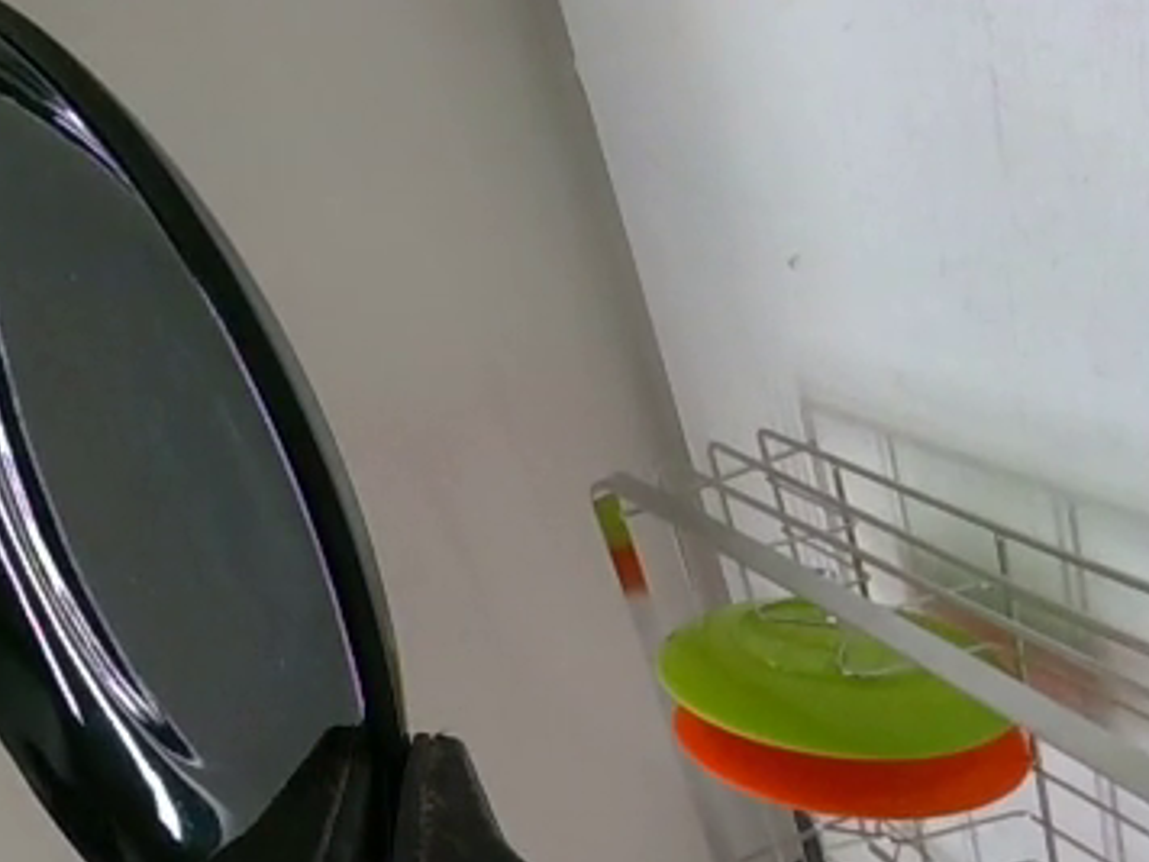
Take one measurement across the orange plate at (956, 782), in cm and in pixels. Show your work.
Physical size ≈ 13.0 cm
Opposite edges: (695, 760), (1024, 779)
Size in the image = √((1024 - 695)² + (779 - 760)²) = 330 px
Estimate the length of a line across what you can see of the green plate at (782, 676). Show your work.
Physical size ≈ 12.2 cm
Opposite edges: (687, 627), (941, 754)
Size in the image = √((941 - 687)² + (754 - 627)²) = 284 px
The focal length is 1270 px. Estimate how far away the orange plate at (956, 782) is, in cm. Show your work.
Depth = focal length · physical size / size in the image = 1270 · 13.0 / 330 = 50.0 cm
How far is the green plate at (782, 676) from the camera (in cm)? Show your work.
Depth = focal length · physical size / size in the image = 1270 · 12.2 / 284 = 54.6 cm
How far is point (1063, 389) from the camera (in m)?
0.45
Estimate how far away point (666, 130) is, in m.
0.62
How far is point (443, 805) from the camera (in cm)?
11.4
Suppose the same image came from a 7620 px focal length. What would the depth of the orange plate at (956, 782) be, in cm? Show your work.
Depth = focal length · physical size / size in the image = 7620 · 13.0 / 330 = 300.2 cm
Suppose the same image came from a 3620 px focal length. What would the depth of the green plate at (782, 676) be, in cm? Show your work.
Depth = focal length · physical size / size in the image = 3620 · 12.2 / 284 = 155.5 cm
